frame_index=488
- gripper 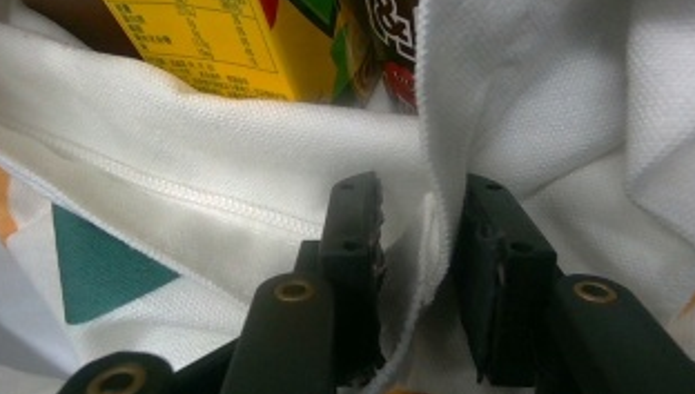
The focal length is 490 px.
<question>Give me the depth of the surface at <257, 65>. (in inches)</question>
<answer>4.5 in or so.</answer>
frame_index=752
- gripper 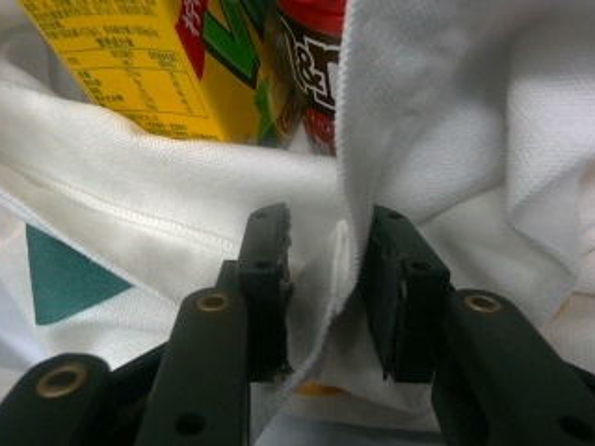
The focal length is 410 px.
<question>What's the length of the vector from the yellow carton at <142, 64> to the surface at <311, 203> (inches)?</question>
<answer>Looks like 2.2 in.</answer>
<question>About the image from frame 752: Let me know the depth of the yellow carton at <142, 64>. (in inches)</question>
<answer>It's 4.0 in away.</answer>
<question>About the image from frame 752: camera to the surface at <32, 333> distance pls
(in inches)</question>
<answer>4.9 in or so.</answer>
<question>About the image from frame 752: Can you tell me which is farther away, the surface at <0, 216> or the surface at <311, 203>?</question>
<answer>I think the surface at <0, 216>.</answer>
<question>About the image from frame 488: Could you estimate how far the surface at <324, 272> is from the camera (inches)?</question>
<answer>Looks like 2.9 in.</answer>
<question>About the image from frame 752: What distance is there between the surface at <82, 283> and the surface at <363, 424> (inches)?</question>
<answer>Looks like 3.4 in.</answer>
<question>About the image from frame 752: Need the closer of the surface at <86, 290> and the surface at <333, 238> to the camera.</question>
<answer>The surface at <333, 238> is the nearer one.</answer>
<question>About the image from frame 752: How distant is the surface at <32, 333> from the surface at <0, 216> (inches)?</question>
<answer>That's roughly 1.9 in.</answer>
